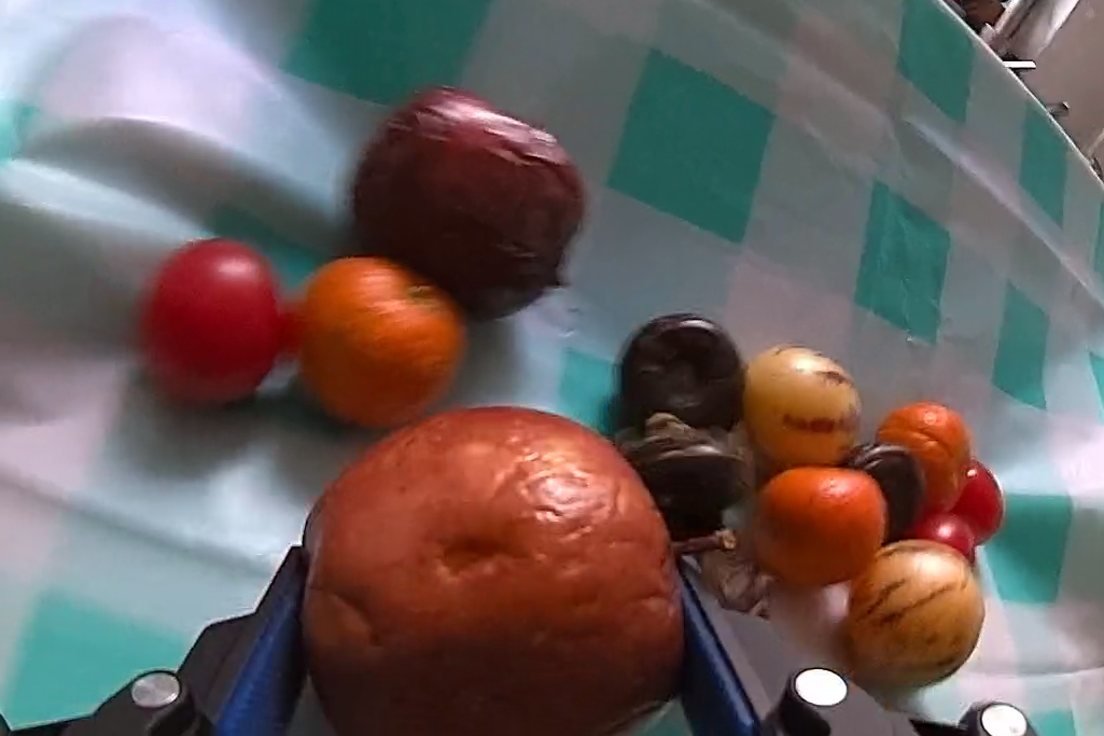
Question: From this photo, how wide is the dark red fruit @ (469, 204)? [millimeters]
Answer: Approx. 58 mm

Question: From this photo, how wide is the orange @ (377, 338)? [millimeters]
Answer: Approx. 40 mm

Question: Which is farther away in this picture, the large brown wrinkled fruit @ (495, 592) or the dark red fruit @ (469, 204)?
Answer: The dark red fruit

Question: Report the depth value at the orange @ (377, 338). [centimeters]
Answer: Approx. 14.5 cm

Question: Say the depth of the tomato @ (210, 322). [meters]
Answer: Approx. 0.133 m

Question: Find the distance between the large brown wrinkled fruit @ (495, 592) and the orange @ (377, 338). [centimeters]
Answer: Approx. 7.9 cm

